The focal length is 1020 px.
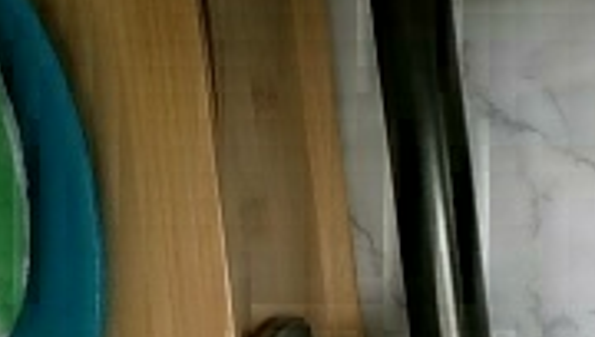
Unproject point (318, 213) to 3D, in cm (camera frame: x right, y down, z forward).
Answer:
(0.7, 1.5, 33.7)

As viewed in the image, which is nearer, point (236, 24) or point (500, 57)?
point (236, 24)

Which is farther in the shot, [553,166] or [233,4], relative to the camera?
[553,166]

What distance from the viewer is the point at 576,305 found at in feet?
1.108

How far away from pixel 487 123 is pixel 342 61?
5.5 cm

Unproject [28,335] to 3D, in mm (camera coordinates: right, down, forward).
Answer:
(-60, 37, 233)

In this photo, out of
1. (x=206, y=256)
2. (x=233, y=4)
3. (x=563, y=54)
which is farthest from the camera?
(x=563, y=54)

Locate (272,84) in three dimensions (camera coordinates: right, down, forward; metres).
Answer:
(-0.007, -0.025, 0.307)

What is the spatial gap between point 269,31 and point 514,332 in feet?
0.435

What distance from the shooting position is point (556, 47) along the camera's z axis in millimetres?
337

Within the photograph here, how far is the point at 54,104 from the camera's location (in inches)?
8.62

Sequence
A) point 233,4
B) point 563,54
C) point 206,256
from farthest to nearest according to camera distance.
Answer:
point 563,54, point 233,4, point 206,256

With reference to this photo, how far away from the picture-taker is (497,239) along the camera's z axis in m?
0.345

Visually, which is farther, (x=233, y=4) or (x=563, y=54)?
(x=563, y=54)

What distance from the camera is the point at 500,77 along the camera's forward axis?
1.124ft

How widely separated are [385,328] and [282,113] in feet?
0.296

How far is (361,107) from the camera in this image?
1.161ft

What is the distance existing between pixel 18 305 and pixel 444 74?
0.386 feet

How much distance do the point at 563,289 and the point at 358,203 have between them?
76 mm

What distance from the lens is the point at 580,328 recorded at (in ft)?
1.108

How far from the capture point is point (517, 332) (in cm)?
34.4

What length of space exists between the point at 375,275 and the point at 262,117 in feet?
0.289

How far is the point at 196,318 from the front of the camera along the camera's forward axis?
0.769 ft
